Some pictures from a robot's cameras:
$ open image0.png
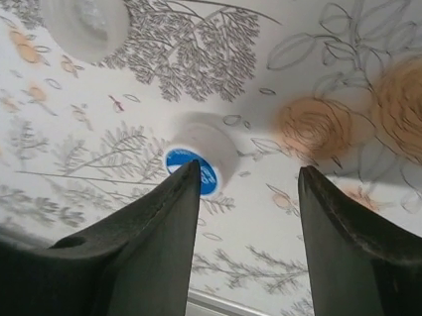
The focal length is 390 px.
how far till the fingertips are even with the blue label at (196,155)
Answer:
0.9 cm
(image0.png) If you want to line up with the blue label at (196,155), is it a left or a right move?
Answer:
left
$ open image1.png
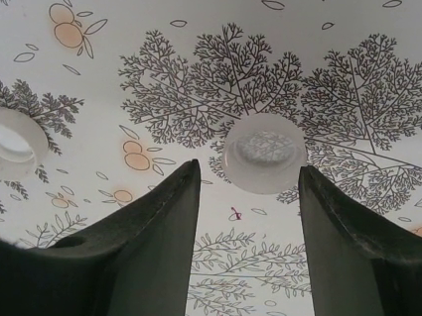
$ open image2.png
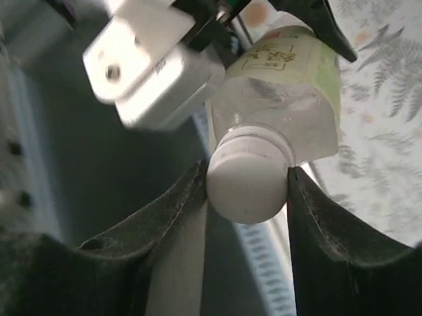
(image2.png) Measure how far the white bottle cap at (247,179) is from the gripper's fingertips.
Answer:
1.8 cm
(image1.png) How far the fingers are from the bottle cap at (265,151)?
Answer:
1.6 cm
